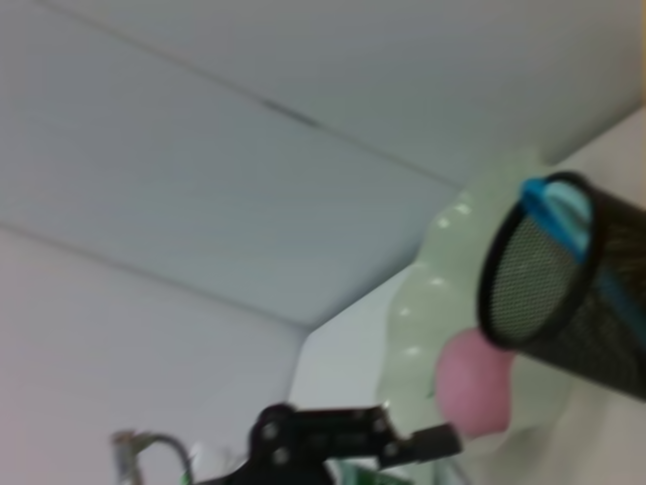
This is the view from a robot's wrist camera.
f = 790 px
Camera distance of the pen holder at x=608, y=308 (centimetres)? Somewhere near 31 centimetres.
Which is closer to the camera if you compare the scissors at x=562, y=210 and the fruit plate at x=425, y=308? The scissors is the nearer one.
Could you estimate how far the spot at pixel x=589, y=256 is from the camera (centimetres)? 30 centimetres or so.
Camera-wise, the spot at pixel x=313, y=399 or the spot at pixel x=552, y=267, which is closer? The spot at pixel x=552, y=267 is closer to the camera.
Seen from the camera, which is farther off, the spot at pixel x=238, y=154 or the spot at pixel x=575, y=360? It's the spot at pixel x=238, y=154.
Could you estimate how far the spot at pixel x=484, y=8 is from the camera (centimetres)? I'd estimate 46 centimetres.
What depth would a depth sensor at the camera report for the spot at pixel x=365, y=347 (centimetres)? It's about 78 centimetres away.
